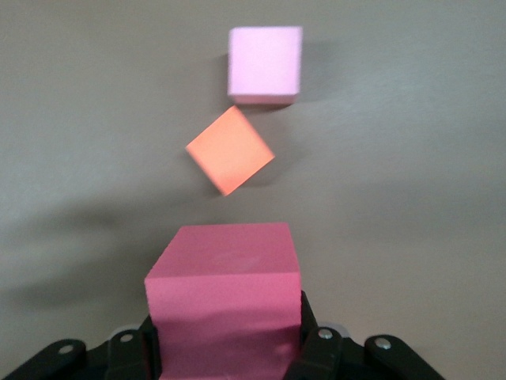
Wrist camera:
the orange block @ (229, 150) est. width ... 0.06 meters
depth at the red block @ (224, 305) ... 0.11 meters
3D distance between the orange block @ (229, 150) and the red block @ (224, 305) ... 0.19 meters
